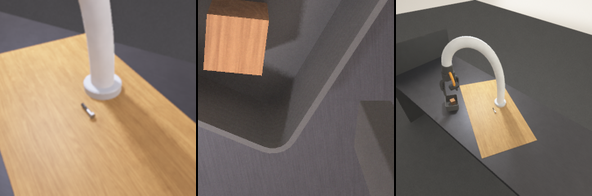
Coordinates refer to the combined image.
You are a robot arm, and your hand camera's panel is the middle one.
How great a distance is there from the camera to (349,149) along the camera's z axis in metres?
0.28

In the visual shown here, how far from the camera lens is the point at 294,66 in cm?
24.1

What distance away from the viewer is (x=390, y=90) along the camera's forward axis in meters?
0.26

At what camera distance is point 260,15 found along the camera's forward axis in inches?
7.73
